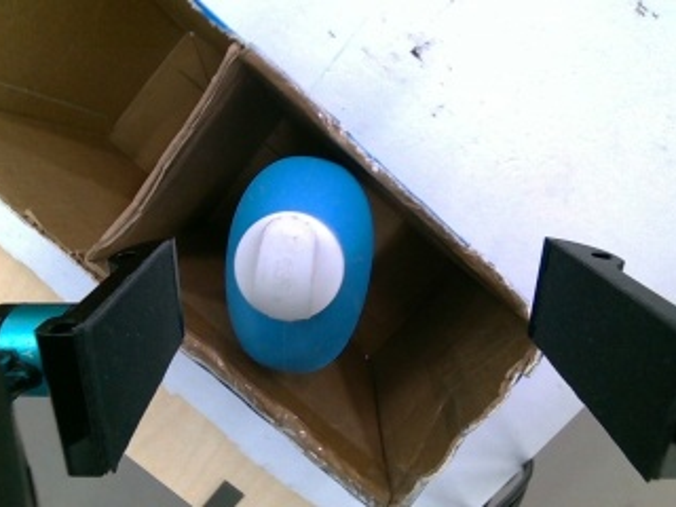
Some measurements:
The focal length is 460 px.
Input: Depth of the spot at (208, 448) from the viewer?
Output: About 36.9 cm
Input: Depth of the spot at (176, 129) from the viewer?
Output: About 32.0 cm
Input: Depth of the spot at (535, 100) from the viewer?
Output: About 31.2 cm
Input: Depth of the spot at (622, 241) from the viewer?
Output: About 32.5 cm
